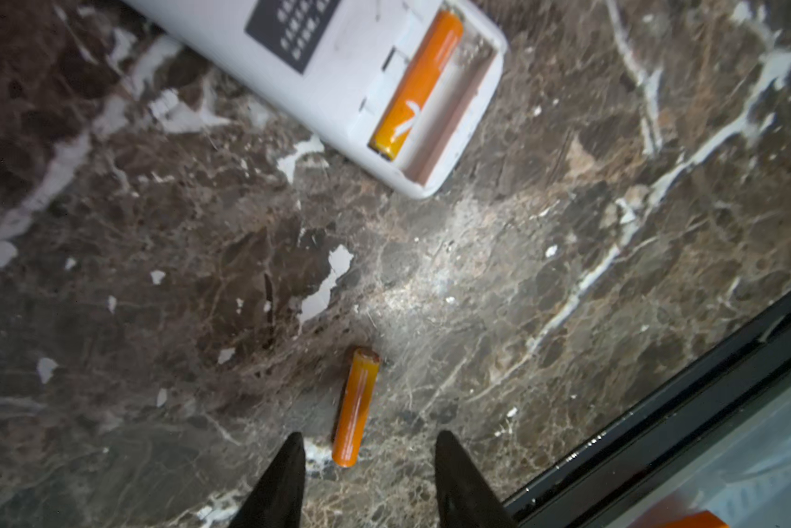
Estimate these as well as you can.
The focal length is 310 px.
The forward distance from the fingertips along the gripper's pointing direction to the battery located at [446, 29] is 5 cm.
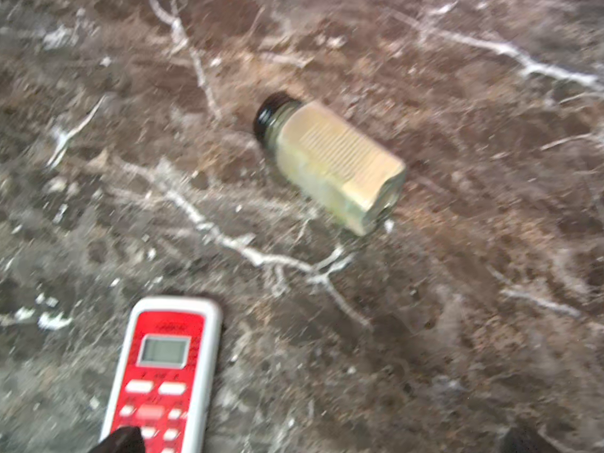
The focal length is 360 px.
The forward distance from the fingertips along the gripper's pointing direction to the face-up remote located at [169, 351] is 10 cm.
